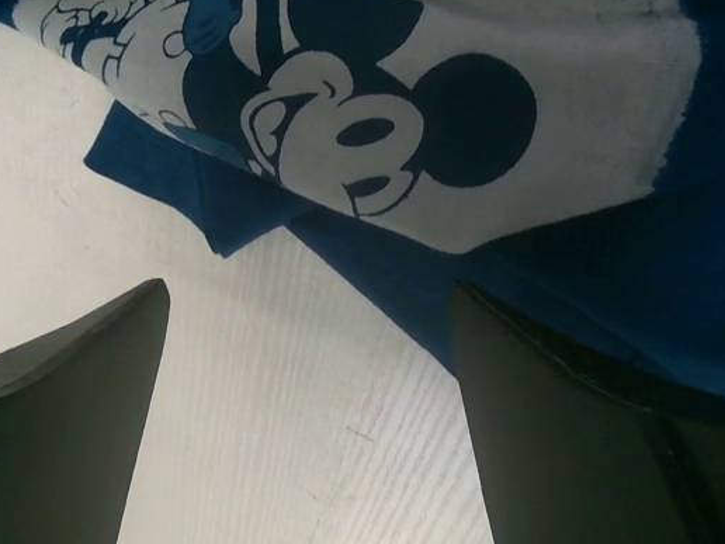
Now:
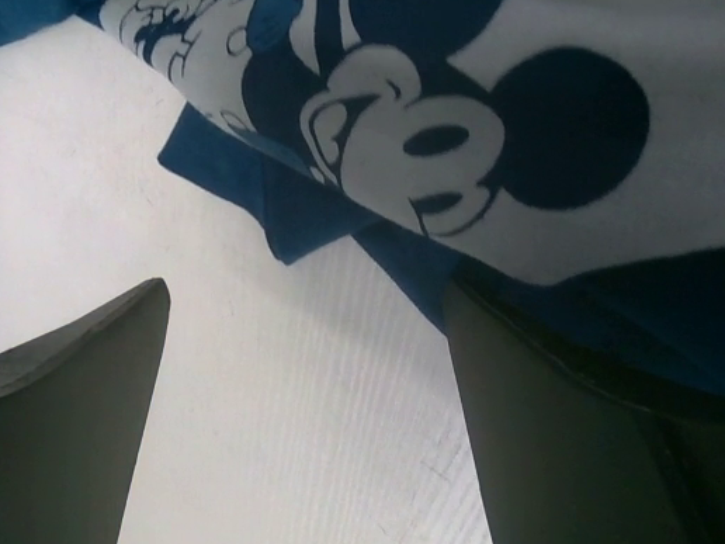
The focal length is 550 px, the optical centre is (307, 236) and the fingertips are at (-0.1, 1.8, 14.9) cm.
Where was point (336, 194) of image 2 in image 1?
[272, 185]
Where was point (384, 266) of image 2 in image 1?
[312, 249]
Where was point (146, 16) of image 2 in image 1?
[71, 17]
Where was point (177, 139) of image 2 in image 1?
[105, 139]
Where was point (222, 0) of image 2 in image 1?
[153, 5]
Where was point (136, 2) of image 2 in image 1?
[57, 3]
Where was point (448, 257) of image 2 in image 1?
[376, 235]
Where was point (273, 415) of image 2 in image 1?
[202, 403]
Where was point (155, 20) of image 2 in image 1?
[81, 22]
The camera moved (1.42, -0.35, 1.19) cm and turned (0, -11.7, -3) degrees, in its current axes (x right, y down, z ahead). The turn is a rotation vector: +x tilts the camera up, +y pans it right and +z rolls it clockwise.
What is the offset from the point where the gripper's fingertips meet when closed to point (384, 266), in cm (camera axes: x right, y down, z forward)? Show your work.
Match in image 1: (312, 249)
Lens distortion: small
Corrected for the turn = (312, 249) rotated by (0, 11.7, 3) degrees = (425, 253)
Disparity in x = 425 - 384 = 41 px
Pixels from centre = 425 - 307 = 118 px
Depth = (focal length · move right - pixels from centre · move ahead) / disparity = (550 · 1.42 - 118 · 1.19) / 41 = (781 - 140.42) / 41 = 640.58 / 41 = 15.6 cm
Right of the camera = (x - centre x) · depth / focal length = (384 - 307) · 15.6 / 550 = 2.2 cm
Down from the camera = (y - centre y) · depth / focal length = (266 - 236) · 15.6 / 550 = 0.9 cm
From the fingertips = (right, down, depth) - fingertips = (2.2, 0.9, 15.6) - (-0.1, 1.8, 14.9) = (2.3, -0.9, 0.7) cm
Between the fingers? maybe
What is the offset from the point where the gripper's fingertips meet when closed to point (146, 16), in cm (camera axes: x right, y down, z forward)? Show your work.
Match in image 1: (71, 17)
Lens distortion: small
Corrected for the turn = (71, 17) rotated by (0, 11.7, 3) degrees = (206, 22)
Disparity in x = 206 - 146 = 60 px
Pixels from centre = 206 - 307 = -101 px
Depth = (focal length · move right - pixels from centre · move ahead) / disparity = (550 · 1.42 - (-101) · 1.19) / 60 = (781 - (-120.19)) / 60 = 901.19 / 60 = 15.0 cm
Right of the camera = (x - centre x) · depth / focal length = (146 - 307) · 15.0 / 550 = -4.4 cm
Down from the camera = (y - centre y) · depth / focal length = (16 - 236) · 15.0 / 550 = -6.0 cm
From the fingertips = (right, down, depth) - fingertips = (-4.4, -6.0, 15.0) - (-0.1, 1.8, 14.9) = (-4.3, -7.8, 0.1) cm
Between the fingers? no
